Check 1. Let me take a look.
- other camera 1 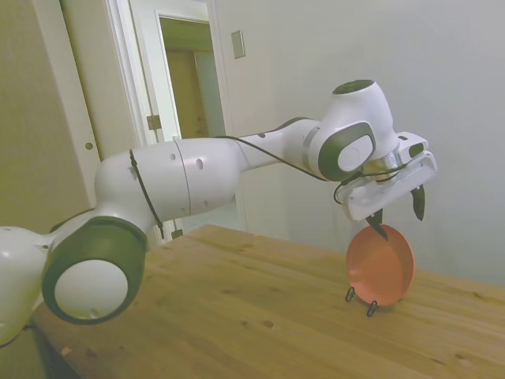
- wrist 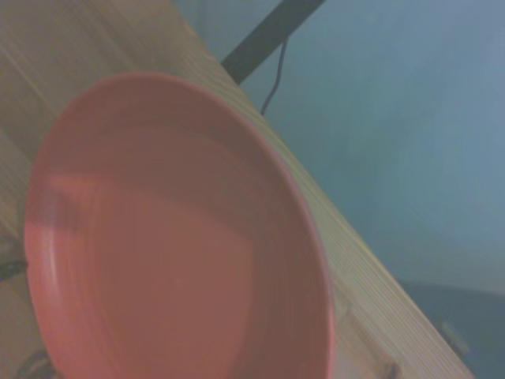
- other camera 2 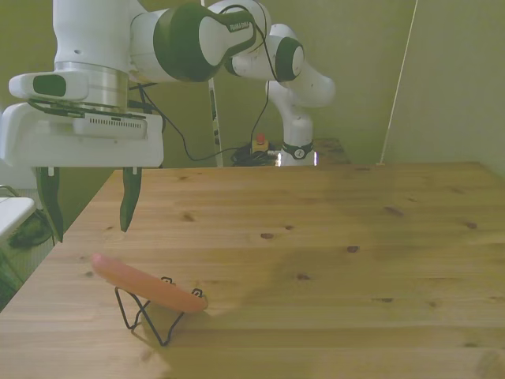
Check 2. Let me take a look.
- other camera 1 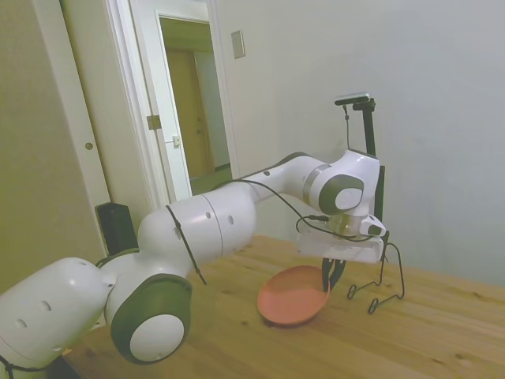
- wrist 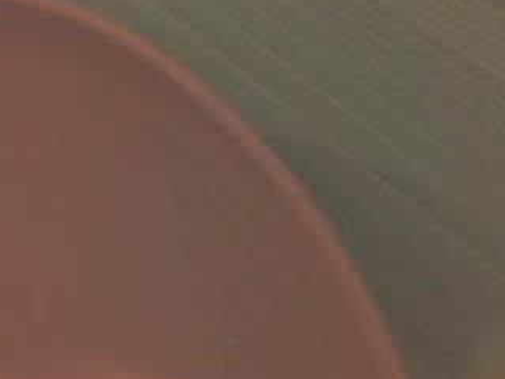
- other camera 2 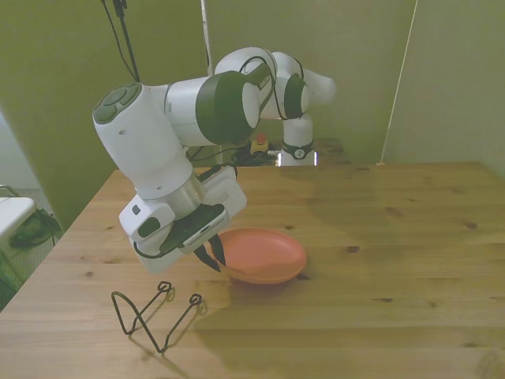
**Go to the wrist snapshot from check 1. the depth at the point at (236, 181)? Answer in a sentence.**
I'd estimate 0.220 meters.

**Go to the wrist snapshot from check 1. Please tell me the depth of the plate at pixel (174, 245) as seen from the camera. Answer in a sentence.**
The plate at pixel (174, 245) sits about 0.250 meters away.

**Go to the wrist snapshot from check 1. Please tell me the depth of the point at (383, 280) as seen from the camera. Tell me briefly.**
0.409 meters or so.

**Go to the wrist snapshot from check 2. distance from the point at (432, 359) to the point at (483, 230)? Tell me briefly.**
Estimated: 0.027 meters.

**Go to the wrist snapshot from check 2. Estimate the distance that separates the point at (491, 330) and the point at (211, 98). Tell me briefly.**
About 0.073 meters.

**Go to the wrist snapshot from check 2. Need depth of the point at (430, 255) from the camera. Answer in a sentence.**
I'd estimate 0.193 meters.

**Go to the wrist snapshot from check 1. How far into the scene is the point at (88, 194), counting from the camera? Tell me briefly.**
Approximately 0.269 meters.

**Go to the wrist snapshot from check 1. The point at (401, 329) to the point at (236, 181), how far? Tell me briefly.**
Somewhere around 0.254 meters.

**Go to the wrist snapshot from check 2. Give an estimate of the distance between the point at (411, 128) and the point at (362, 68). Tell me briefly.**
Estimated: 0.016 meters.

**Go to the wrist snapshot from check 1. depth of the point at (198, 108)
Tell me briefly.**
Depth: 0.209 meters.

